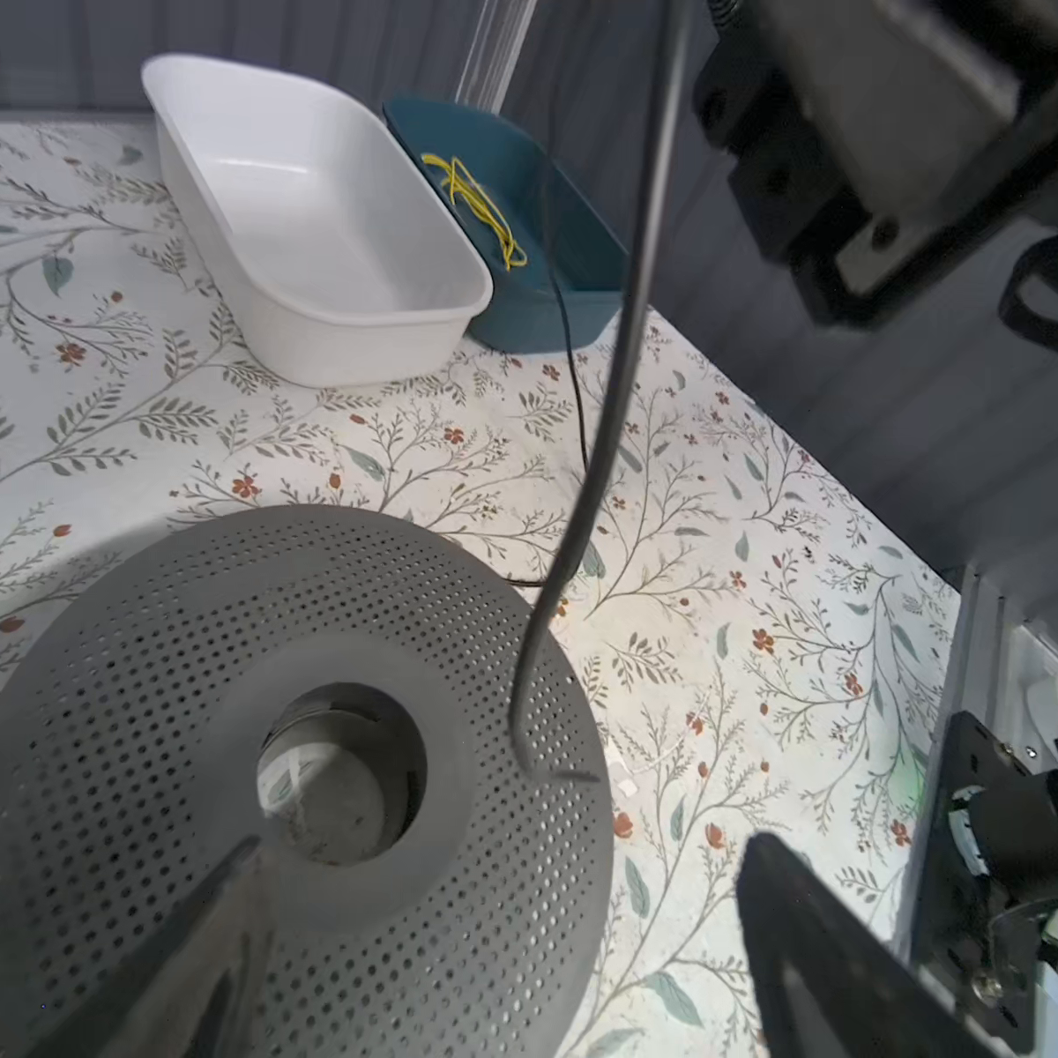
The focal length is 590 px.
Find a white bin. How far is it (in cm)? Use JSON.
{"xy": [343, 262], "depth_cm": 44.6}
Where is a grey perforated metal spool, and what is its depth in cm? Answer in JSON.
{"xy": [437, 945], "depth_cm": 17.6}
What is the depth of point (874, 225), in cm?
12.0
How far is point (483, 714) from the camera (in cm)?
22.3
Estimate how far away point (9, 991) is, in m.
0.14
